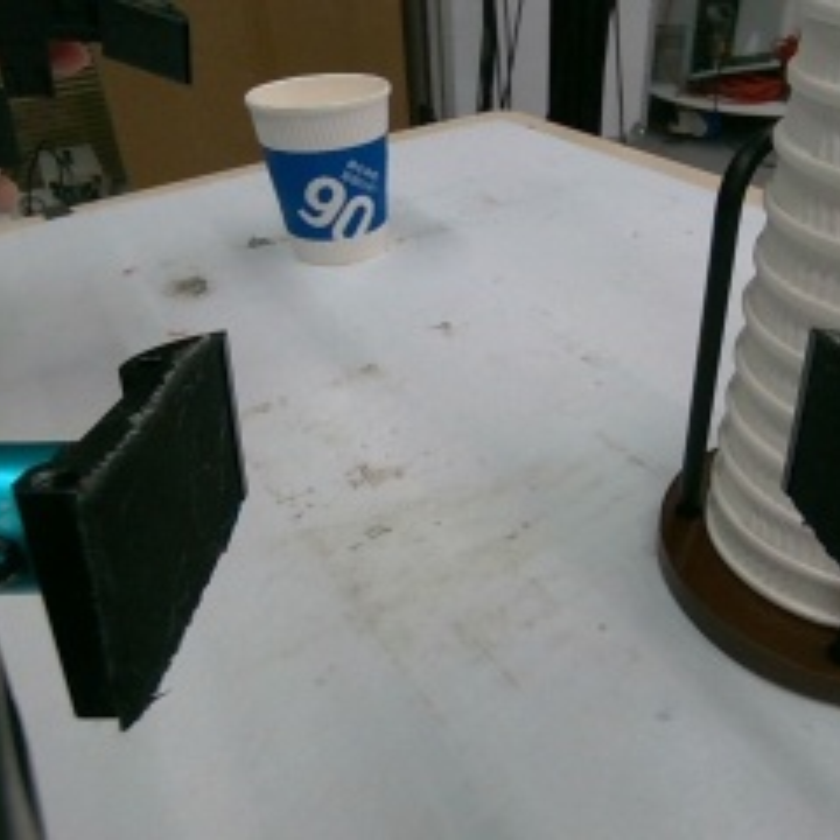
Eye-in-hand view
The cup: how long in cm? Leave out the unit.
11.6

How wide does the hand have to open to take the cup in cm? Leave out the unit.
6.3

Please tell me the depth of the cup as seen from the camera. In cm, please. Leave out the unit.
39.0

